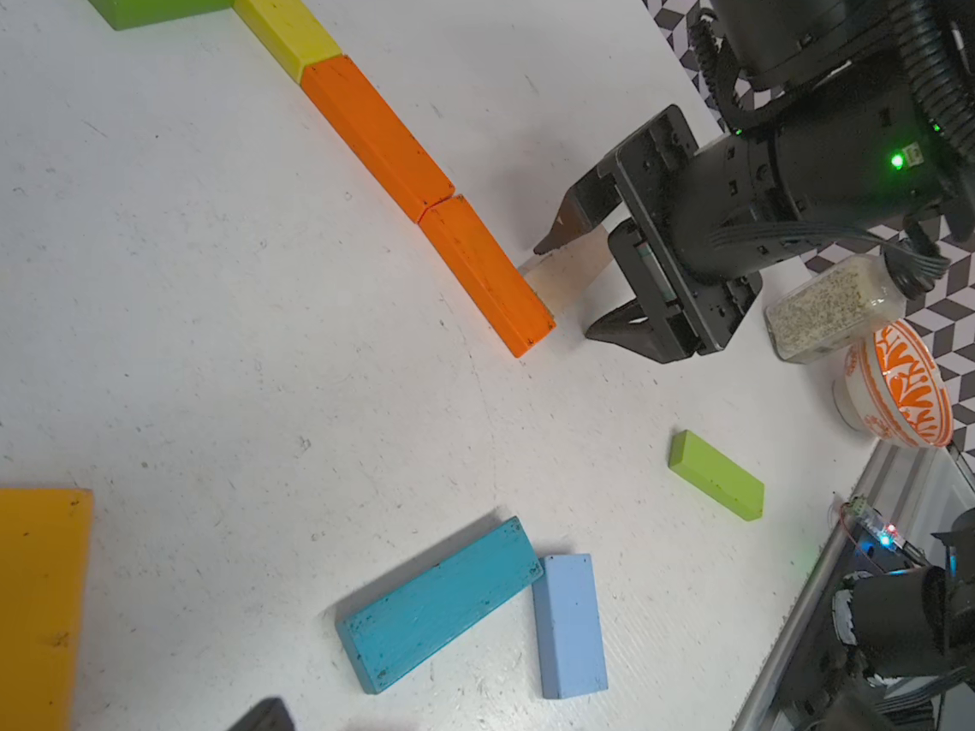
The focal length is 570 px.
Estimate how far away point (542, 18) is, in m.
0.464
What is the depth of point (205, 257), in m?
0.250
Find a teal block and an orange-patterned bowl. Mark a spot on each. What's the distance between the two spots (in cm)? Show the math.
Teal block: at (402, 626), depth ≈ 23.1 cm
Orange-patterned bowl: at (905, 424), depth ≈ 44.4 cm
Gap across the image ≈ 34.6 cm
Depth gap = 44.4 − 23.1 = 21.3 cm
Distance = √(gap across the image² + depth gap²) = √(34.6² + 21.3²) = 40.6 cm
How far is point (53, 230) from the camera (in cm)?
22.1
